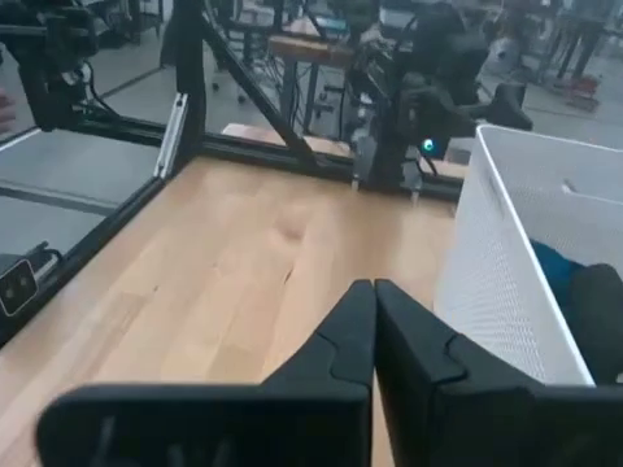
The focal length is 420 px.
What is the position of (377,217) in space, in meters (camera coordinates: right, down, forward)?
(0.106, -0.026, 0.674)

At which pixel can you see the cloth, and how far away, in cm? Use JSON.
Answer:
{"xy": [556, 265], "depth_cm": 41.1}

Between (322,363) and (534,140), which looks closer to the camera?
(322,363)

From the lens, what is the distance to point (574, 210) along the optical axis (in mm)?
431

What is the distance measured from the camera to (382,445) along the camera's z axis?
1.158 feet

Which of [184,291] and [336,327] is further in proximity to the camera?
[184,291]

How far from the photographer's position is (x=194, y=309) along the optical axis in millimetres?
458

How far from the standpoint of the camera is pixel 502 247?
26.8 cm

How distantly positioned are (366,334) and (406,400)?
1.3cm

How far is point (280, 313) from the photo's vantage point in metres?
0.469

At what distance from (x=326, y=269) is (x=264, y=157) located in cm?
30.3

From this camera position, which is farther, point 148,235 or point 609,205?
point 148,235

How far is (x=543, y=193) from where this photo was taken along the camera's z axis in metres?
0.430

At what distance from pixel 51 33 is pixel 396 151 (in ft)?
1.766

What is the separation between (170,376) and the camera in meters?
0.385

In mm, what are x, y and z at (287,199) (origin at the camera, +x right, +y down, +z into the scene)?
(-38, -56, 687)

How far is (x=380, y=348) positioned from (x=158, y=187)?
2.089 feet

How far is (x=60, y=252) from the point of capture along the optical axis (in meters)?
0.488
